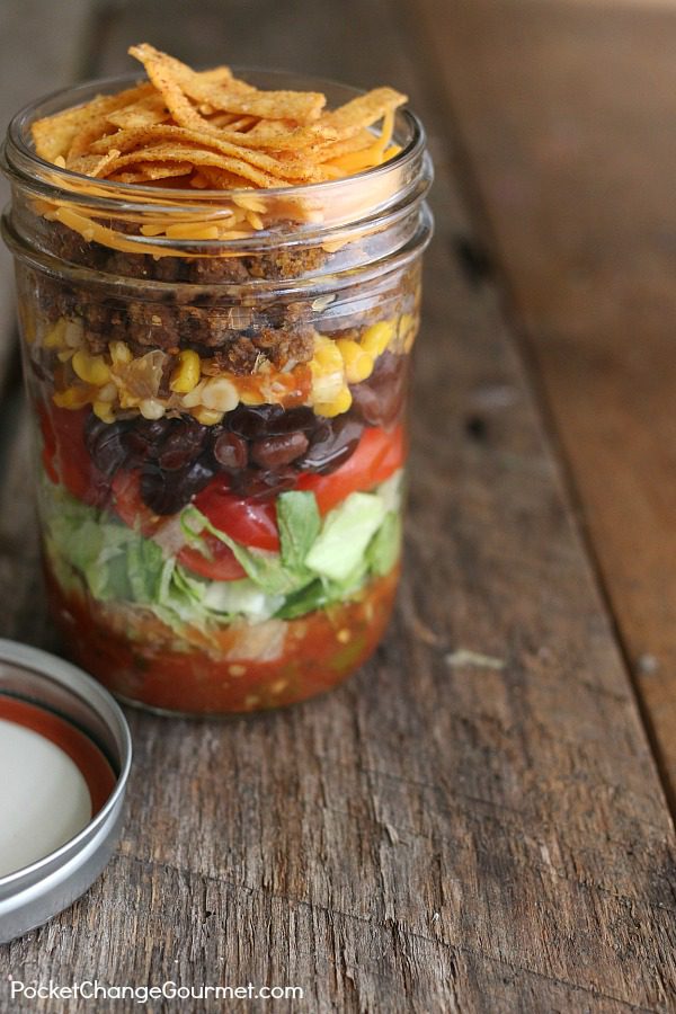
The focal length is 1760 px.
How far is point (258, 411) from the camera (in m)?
0.348
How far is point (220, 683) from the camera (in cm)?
38.5
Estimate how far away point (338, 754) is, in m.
0.387
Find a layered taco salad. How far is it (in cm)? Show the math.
Location: (218, 387)
Edge pixels: (208, 71), (227, 711)
Size in the image = √((227 − 208)² + (711 − 71)²) = 640 px
Physical size ≈ 13.0 cm
Depth = focal length × physical size ÷ size in the image = 1760 × 13.0 ÷ 640 = 35.8 cm
